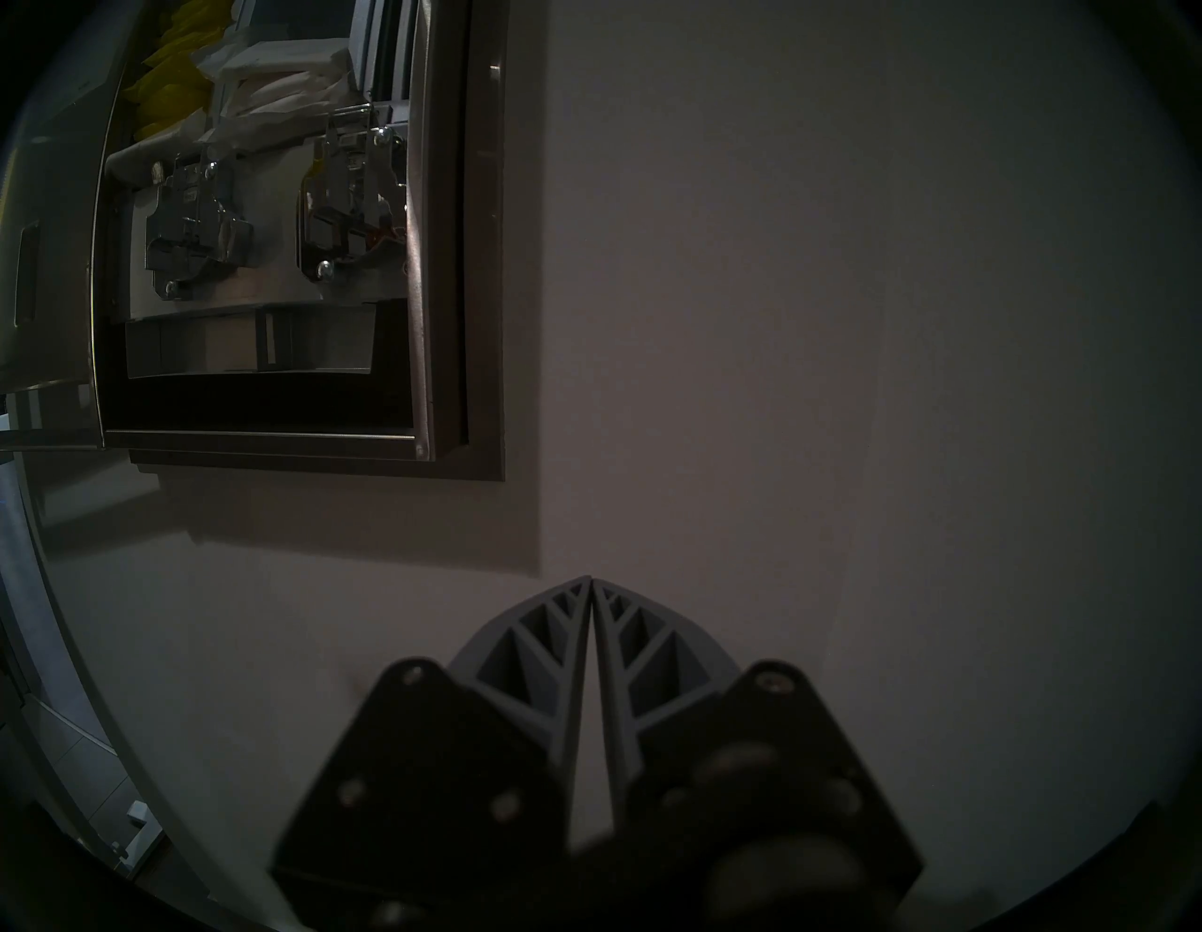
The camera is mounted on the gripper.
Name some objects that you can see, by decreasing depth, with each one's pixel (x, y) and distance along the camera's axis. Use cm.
1. metal wall cabinet: [283, 358], 27.7 cm
2. metal dispenser mechanism: [194, 232], 23.7 cm
3. metal dispenser mechanism: [351, 208], 23.0 cm
4. white plastic packet: [331, 57], 21.7 cm

